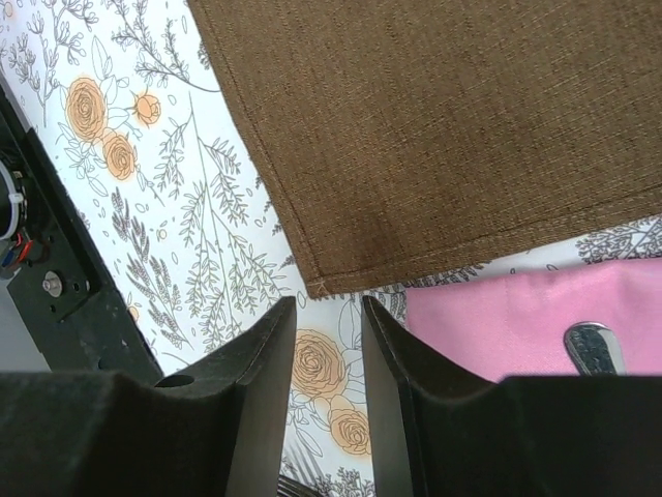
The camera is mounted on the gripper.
Operator: Check which of the spot at (397, 473) and the spot at (377, 430) is farther from the camera. Answer in JSON.
Robot: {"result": "spot at (377, 430)"}
Operator: distance camera the spot at (16, 204)
Give it in centimetres. Answer in JSON.
Robot: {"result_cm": 28.1}
Operator: Where along the depth axis is the spot at (89, 287), counting from the camera, in centimetres? Answer in JSON.
Robot: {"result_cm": 28.6}
Operator: Is the spot at (598, 347) or is the spot at (363, 254) the farther one from the camera? Answer in JSON.
Robot: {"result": "spot at (363, 254)"}
